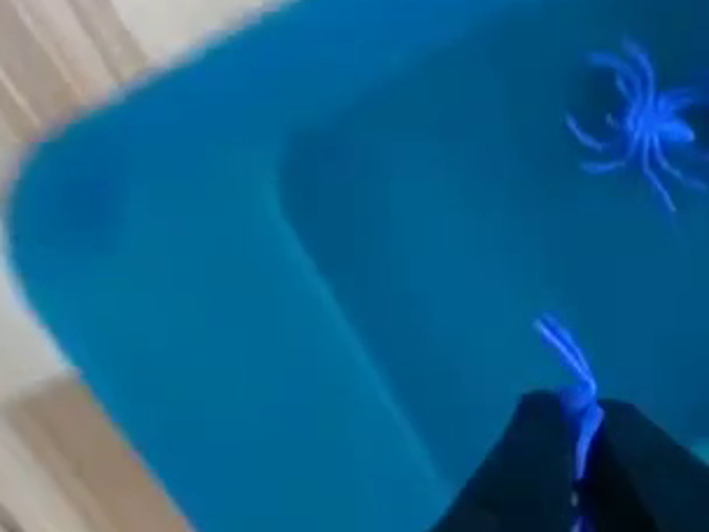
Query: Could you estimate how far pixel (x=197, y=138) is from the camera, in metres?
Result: I'd estimate 0.176 m.
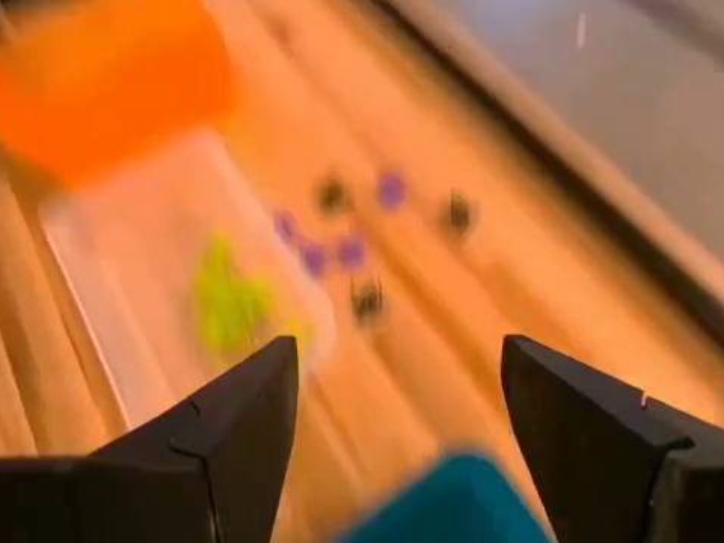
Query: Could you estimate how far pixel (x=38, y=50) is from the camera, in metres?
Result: I'd estimate 0.445 m.
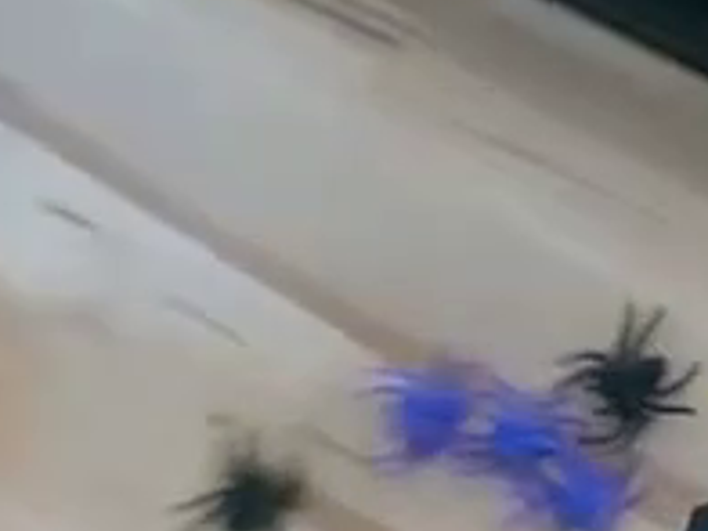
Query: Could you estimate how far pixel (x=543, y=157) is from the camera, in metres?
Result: I'd estimate 0.286 m.
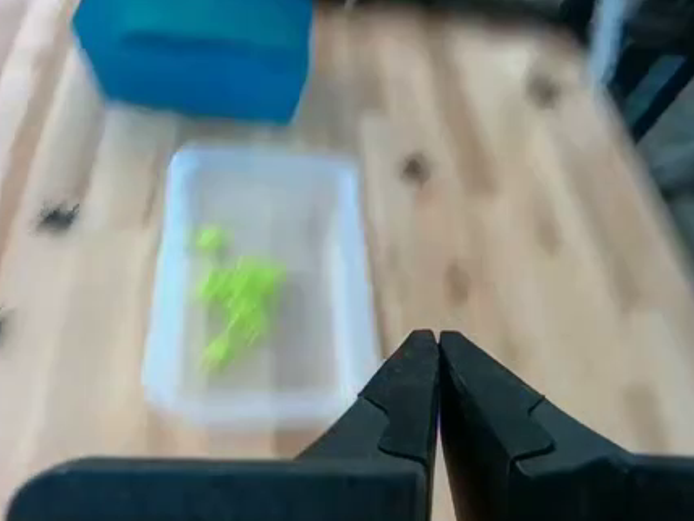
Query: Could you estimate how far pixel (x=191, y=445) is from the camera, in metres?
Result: I'd estimate 0.327 m.
